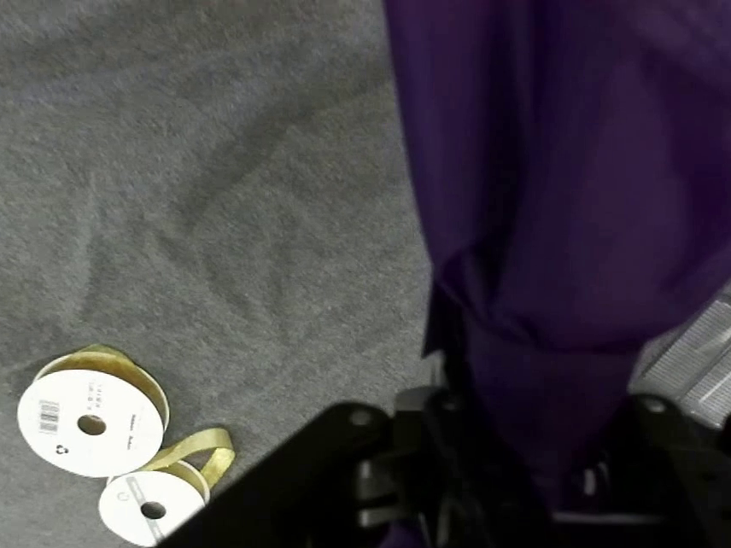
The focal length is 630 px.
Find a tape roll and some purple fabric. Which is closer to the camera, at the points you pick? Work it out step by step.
Tape roll: at (94, 402), depth ~ 46.9 cm
Purple fabric: at (617, 152), depth ~ 11.9 cm
Depths: 11.9 < 46.9
Closer: purple fabric
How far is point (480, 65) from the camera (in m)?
0.127
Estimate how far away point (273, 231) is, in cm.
42.1
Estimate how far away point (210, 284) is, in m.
0.437
